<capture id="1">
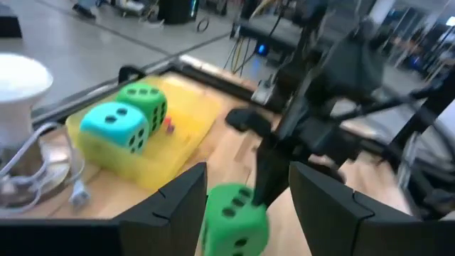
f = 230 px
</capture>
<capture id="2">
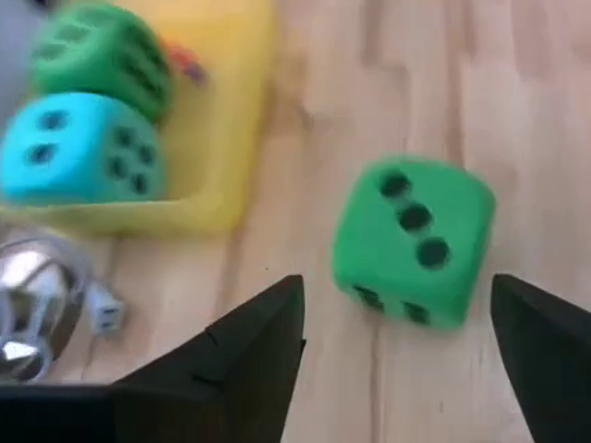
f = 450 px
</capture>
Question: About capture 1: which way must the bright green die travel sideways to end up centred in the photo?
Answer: right

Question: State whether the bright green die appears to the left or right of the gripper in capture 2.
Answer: right

